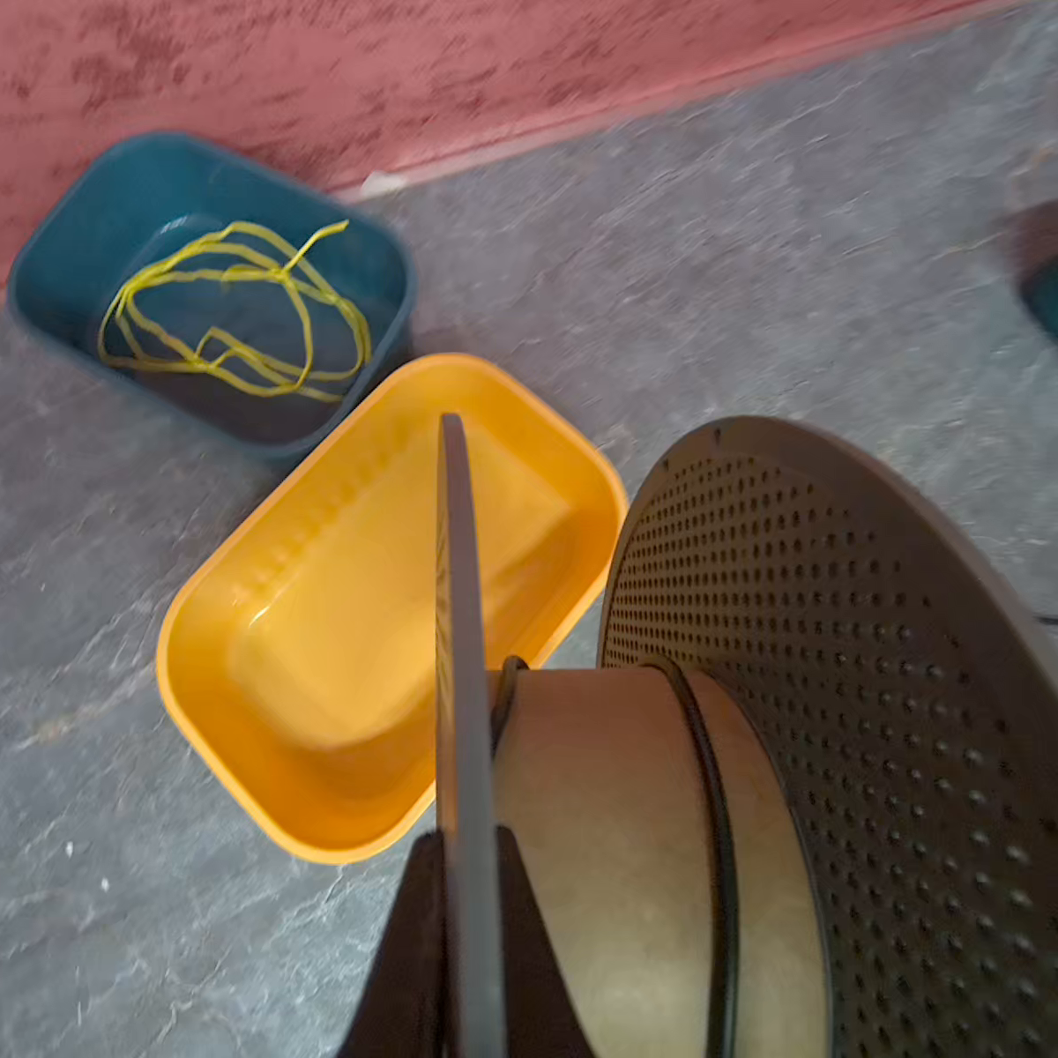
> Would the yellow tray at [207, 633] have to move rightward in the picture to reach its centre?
Yes
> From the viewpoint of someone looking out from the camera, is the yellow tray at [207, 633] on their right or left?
Left
